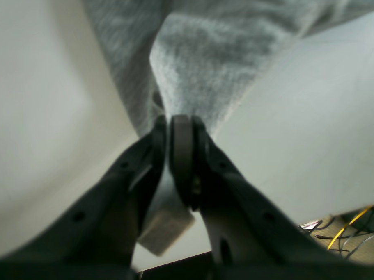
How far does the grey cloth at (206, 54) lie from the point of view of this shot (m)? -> roughly 0.148 m
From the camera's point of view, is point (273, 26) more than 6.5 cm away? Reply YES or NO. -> YES
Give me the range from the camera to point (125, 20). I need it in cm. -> roughly 15.4 cm
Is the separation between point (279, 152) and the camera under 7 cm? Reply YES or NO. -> NO
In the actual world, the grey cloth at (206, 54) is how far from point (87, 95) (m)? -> roughly 0.099 m
